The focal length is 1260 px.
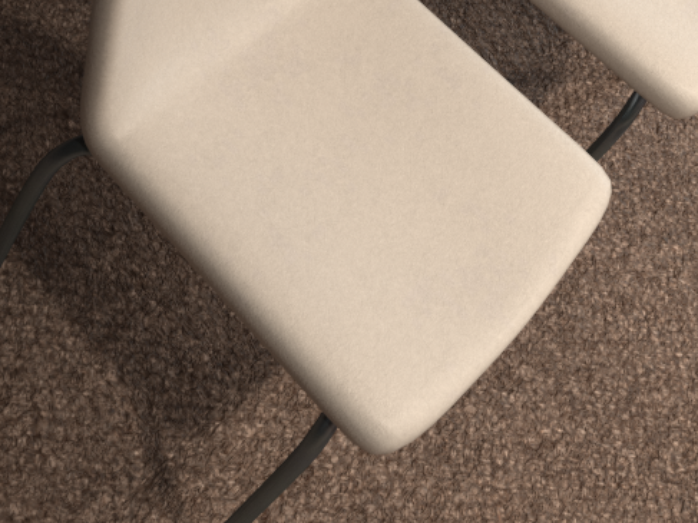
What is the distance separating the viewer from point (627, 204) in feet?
6.79

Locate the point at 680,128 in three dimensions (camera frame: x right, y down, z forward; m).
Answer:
(0.56, -0.23, 2.18)

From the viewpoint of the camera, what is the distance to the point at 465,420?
1804mm

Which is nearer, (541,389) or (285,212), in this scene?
(285,212)

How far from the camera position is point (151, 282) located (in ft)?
5.60

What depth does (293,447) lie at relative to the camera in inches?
66.7

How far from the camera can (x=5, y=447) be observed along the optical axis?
61.1 inches

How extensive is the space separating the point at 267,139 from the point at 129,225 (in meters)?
0.47

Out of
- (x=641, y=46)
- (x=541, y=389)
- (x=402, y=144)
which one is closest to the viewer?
(x=402, y=144)

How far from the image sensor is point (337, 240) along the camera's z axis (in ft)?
4.24

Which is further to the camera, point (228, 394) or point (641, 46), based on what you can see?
point (228, 394)

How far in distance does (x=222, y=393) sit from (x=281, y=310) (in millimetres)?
486

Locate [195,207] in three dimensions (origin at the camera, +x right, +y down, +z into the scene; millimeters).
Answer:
(-148, -51, 1230)

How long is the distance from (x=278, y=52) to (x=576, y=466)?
0.78 meters

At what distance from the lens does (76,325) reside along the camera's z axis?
1.64m

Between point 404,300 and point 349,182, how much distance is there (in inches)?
5.4

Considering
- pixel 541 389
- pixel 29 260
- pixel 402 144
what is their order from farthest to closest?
pixel 541 389 > pixel 29 260 > pixel 402 144

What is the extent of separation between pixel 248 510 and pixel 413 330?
0.29 m

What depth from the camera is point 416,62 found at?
1417 mm

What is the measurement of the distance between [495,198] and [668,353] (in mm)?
696

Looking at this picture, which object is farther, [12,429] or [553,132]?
[12,429]

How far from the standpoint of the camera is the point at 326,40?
1394 millimetres

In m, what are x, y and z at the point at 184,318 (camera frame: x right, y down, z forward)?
(-0.22, 0.07, 1.70)
